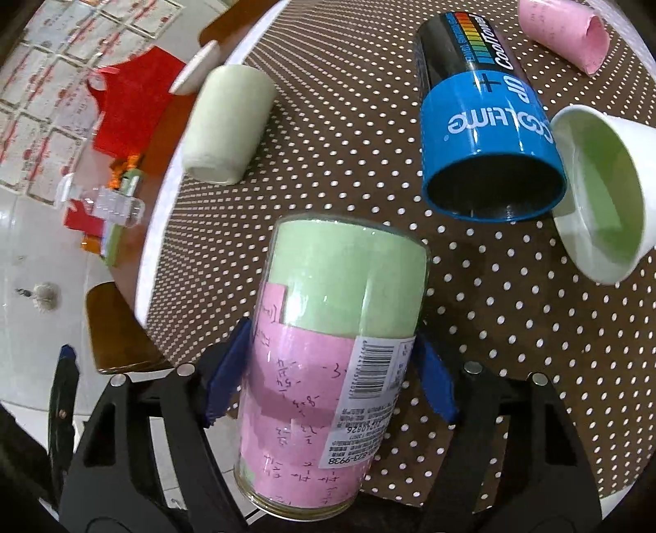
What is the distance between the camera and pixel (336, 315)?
Its depth is about 0.076 meters.
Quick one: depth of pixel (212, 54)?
Estimated at 0.385 meters.
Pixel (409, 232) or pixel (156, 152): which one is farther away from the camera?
Pixel (156, 152) is further away.
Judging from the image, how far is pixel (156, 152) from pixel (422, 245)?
Just about 0.660 meters.
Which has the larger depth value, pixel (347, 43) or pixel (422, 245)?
pixel (347, 43)
